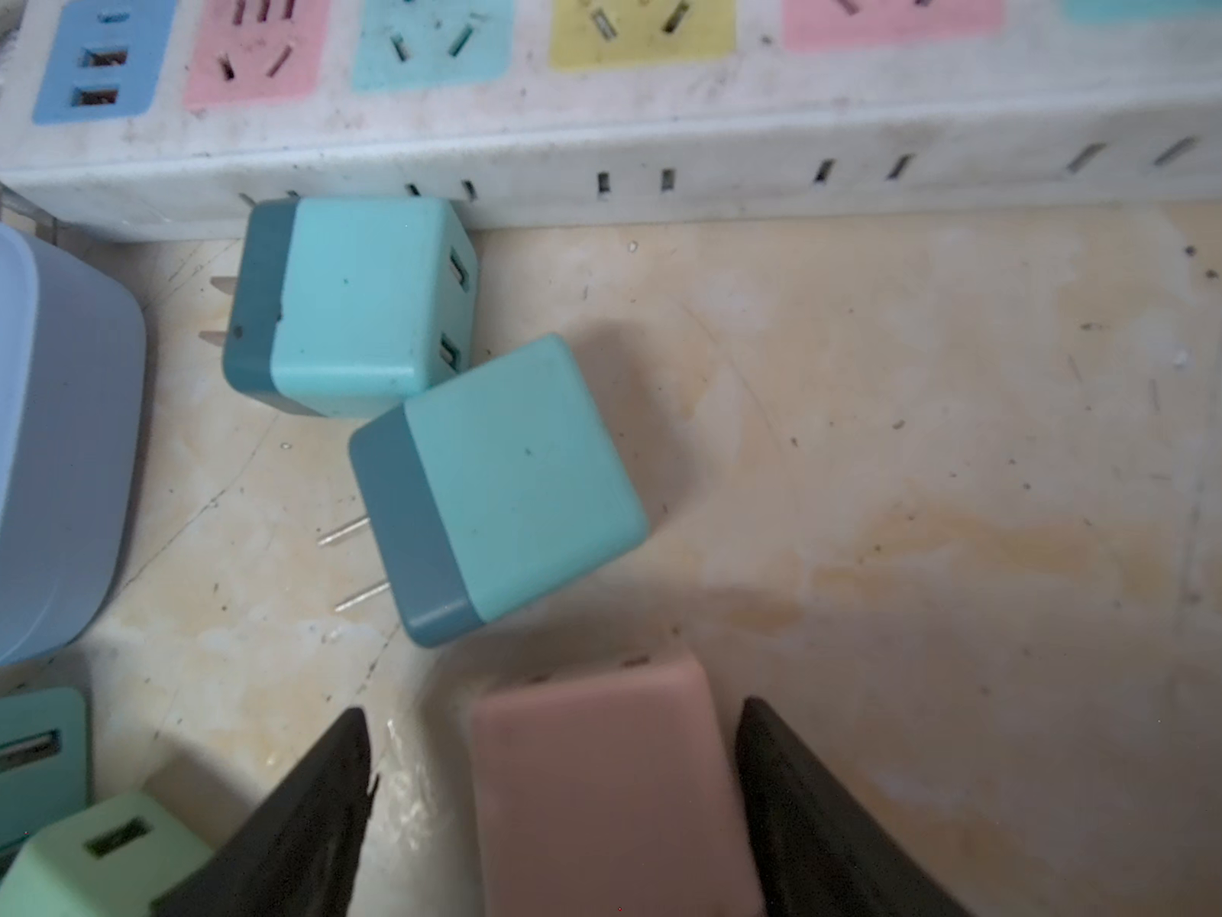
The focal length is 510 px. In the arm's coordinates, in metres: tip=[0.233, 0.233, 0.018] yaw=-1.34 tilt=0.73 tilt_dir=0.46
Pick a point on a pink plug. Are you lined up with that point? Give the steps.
Pink plug: at (596, 793)
Spot straight below the gripper: (540, 740)
Error right in the image: about 0.013 m
Error up in the image: about -0.001 m
Image right, in the arm's axes = (cos(yaw), sin(yaw)) = (cos(-1.34), sin(-1.34)) = (0.229, -0.973)
Image up, in the arm's axes = (-sin(yaw), cos(yaw)) = (0.973, 0.229)
Move = error right * image right + error up * image up = 0.013 * (0.229, -0.973) + (-0.001) * (0.973, 0.229) = (0.002, -0.013) m
Target = tip + move = (0.233, 0.233) + (0.002, -0.013) = (0.235, 0.220) m
Distance to move = sqrt(0.002^2 + (-0.013)^2) = 0.013 m
Lined up (within 0.02 m)? 0.013 < 0.02, so yes
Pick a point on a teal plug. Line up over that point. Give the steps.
Teal plug: at (501, 484)
Spot straight below the gripper: (540, 740)
Error right in the image: about -0.003 m
Error up in the image: about 0.042 m
Image right, in the arm's axes = (cos(yaw), sin(yaw)) = (cos(-1.34), sin(-1.34)) = (0.229, -0.973)
Image up, in the arm's axes = (-sin(yaw), cos(yaw)) = (0.973, 0.229)
Move = error right * image right + error up * image up = -0.003 * (0.229, -0.973) + 0.042 * (0.973, 0.229) = (0.040, 0.013) m
Target = tip + move = (0.233, 0.233) + (0.040, 0.013) = (0.273, 0.246) m
Distance to move = sqrt(0.040^2 + 0.013^2) = 0.042 m
Lined up before moving (within 0.02 m)? 0.042 >= 0.02, so no
